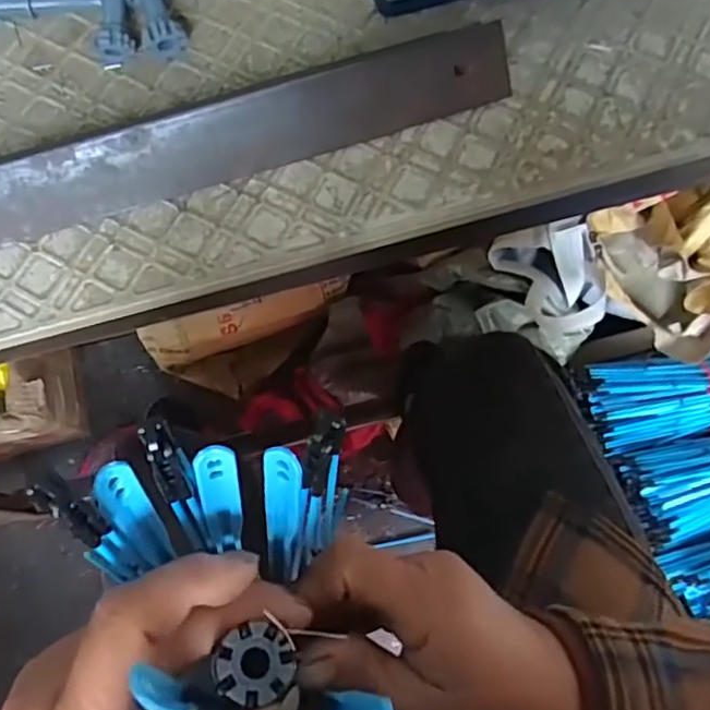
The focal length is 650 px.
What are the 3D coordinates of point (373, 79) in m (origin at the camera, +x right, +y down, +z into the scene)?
(0.008, -0.131, 0.306)

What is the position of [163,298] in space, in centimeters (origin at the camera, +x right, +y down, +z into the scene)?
(-8.9, -2.6, 29.4)

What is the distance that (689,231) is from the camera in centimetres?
80.2

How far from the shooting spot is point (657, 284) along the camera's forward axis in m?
0.90

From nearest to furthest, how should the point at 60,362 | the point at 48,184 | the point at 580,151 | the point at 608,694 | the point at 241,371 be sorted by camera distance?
1. the point at 608,694
2. the point at 48,184
3. the point at 580,151
4. the point at 60,362
5. the point at 241,371

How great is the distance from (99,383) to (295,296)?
0.36 meters

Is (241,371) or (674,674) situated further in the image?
(241,371)

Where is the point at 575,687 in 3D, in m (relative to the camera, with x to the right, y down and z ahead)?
(0.079, 0.121, 0.247)

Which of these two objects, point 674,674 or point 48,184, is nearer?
point 674,674

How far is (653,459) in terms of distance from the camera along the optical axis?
2.850 ft

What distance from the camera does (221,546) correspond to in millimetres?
216

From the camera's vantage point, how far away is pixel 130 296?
29.1 cm

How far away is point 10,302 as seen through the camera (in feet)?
0.94

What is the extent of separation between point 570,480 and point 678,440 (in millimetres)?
526

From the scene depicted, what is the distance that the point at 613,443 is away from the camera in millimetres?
872

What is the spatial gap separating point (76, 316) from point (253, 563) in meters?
0.16

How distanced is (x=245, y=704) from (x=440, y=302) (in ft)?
2.71

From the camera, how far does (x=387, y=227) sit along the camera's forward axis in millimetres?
304

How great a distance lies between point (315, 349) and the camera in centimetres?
101.0

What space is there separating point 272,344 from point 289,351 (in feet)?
0.10

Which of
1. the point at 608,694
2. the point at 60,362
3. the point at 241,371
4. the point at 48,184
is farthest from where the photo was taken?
the point at 241,371

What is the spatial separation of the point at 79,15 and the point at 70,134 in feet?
0.24
